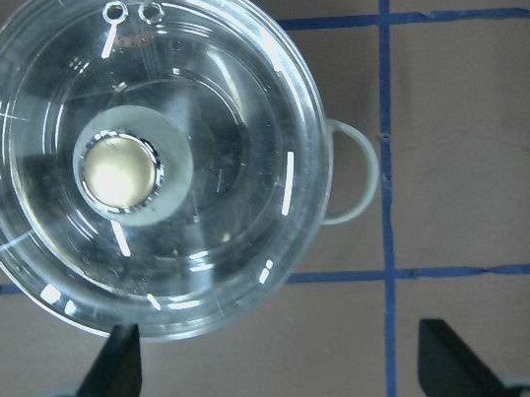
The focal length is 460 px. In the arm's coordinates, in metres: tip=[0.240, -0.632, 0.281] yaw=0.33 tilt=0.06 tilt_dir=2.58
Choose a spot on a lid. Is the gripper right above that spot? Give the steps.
Lid: at (145, 149)
Spot straight below the gripper: (269, 241)
Offset right in the picture ≈ -0.065 m
Offset up in the picture ≈ 0.066 m
Picture right, in the arm's axes = (cos(yaw), sin(yaw)) = (cos(0.33), sin(0.33)) = (0.946, 0.324)
Picture up, in the arm's axes = (-sin(yaw), cos(yaw)) = (-0.324, 0.946)
Move = offset right × picture right + offset up × picture up = -0.065 × (0.946, 0.324) + 0.066 × (-0.324, 0.946) = (-0.083, 0.041) m
New position = tip + move = (0.240, -0.632) + (-0.083, 0.041) = (0.157, -0.591) m
Length of the move = √((-0.083)² + 0.041²) = 0.093 m
Lined up (within 0.02 m)? 0.093 ≥ 0.02, so no
